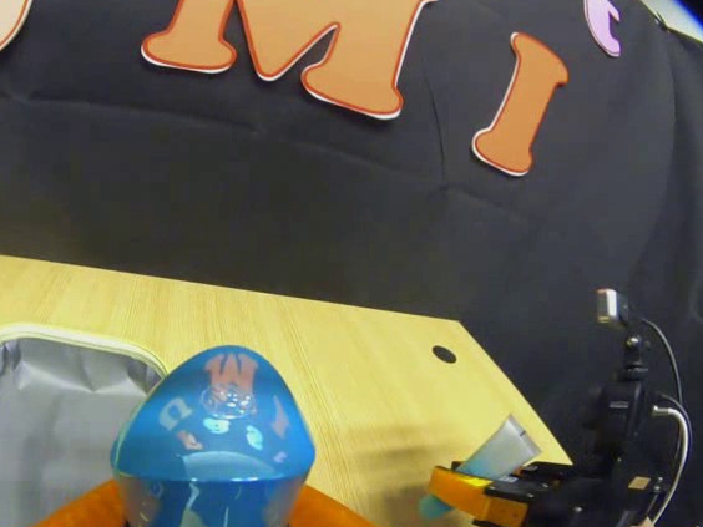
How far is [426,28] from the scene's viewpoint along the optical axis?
0.490 metres

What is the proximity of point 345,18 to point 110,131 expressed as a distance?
1.285ft

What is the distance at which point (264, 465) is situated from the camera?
72 mm

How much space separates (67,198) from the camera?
49.9 cm

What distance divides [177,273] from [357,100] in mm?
434

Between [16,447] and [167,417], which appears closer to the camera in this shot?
[167,417]

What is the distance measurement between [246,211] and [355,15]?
39.2 cm

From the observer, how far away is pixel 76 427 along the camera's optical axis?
0.268 m

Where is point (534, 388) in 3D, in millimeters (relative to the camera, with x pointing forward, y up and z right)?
(1216, -437, 663)

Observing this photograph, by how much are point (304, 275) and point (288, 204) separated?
155 millimetres

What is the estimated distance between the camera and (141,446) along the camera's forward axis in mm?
69

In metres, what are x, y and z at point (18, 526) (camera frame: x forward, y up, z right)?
(0.153, -0.226, -0.224)

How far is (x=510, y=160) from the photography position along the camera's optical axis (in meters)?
0.686

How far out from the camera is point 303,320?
0.669m

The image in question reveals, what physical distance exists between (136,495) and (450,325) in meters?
0.907

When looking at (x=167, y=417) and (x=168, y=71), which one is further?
(x=168, y=71)

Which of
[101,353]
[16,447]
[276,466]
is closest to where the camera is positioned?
[276,466]

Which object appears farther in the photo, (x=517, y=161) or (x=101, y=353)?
(x=517, y=161)

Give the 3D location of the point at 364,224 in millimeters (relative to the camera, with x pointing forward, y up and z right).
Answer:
(685, 74, 25)

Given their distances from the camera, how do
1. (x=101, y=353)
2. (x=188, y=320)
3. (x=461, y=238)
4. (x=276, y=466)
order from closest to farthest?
(x=276, y=466), (x=101, y=353), (x=188, y=320), (x=461, y=238)

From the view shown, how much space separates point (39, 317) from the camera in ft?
1.295

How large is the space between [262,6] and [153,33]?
0.498ft

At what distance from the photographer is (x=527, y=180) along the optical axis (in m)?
0.739
